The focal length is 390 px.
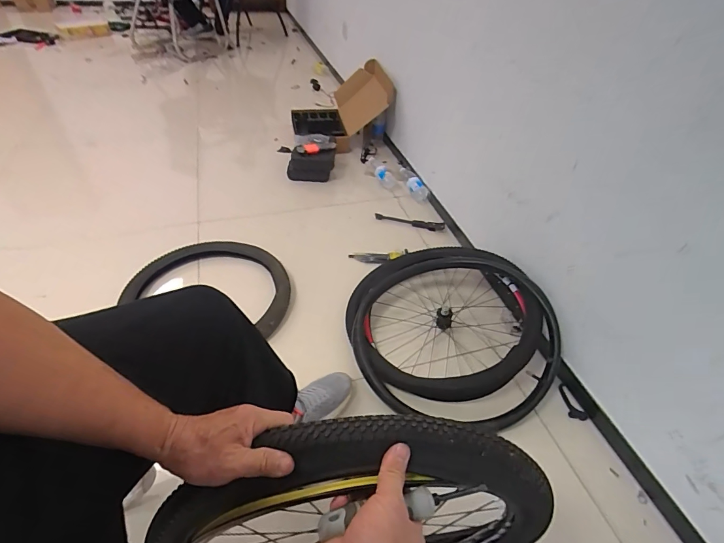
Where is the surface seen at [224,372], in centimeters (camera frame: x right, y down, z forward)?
(-23.8, 17.6, 66.8)

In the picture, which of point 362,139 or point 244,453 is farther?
point 362,139

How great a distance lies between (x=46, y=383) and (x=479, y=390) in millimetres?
838

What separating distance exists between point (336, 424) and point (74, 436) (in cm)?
23.6

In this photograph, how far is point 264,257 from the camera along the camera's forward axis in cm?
129.8

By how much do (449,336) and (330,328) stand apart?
13.34 inches

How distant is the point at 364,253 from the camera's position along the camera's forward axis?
1374 millimetres

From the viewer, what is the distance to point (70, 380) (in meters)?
0.332

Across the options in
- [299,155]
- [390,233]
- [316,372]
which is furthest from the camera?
[299,155]

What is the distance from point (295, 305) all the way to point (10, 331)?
0.858 m

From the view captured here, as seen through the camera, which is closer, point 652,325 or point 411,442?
point 411,442

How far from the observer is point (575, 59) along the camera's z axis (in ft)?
2.569

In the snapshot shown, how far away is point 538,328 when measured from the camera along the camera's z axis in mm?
1009

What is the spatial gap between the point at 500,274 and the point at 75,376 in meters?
0.986

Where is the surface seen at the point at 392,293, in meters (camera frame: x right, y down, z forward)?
(0.092, 0.067, 1.177)

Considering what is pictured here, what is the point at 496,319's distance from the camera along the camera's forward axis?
1074 millimetres

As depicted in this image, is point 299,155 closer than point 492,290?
No

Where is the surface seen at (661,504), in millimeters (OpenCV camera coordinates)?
(613, 478, 792)

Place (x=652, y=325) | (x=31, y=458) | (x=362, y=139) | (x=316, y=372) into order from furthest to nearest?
(x=362, y=139)
(x=316, y=372)
(x=652, y=325)
(x=31, y=458)

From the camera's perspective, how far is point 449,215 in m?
1.412

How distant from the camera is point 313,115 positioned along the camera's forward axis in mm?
2073

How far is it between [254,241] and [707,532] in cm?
137.9

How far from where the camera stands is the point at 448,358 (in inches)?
41.95
